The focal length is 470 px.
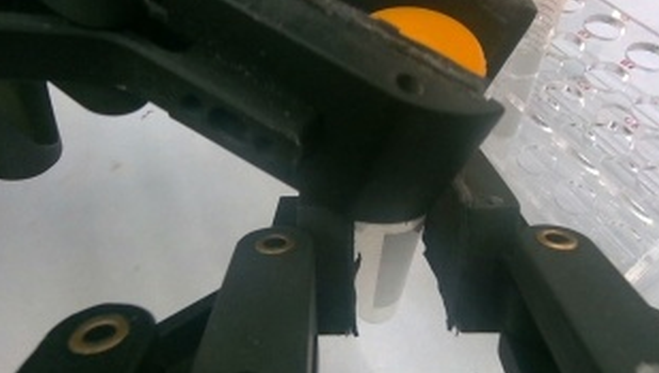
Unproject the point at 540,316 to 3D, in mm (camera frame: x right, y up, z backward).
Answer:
(30, -18, -63)

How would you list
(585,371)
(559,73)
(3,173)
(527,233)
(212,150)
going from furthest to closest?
1. (212,150)
2. (559,73)
3. (3,173)
4. (527,233)
5. (585,371)

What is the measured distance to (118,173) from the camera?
0.863 feet

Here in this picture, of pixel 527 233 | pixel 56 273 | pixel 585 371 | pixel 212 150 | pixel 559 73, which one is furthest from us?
pixel 212 150

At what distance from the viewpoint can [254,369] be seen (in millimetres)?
50

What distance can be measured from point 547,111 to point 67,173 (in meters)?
0.249

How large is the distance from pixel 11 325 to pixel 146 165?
0.320ft

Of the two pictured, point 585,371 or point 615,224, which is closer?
point 585,371

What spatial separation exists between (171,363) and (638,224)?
14.8 cm

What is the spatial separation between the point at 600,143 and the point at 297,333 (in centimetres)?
15.0

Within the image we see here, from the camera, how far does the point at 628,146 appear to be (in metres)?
0.158

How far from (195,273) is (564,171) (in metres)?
0.168

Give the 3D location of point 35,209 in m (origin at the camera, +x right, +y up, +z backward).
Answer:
(-0.155, -0.012, -0.253)

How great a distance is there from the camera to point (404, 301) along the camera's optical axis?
0.205 metres

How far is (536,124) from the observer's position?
17.4 cm

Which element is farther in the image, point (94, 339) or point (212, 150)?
point (212, 150)

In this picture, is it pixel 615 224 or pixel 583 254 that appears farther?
pixel 615 224

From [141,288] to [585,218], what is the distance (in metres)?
0.195

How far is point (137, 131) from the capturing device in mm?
282

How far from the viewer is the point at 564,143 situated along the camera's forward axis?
16.5cm

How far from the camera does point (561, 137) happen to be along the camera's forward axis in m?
0.166

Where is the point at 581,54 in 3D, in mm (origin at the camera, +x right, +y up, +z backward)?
(106, 56, -188)

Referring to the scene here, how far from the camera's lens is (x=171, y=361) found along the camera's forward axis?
0.067 meters
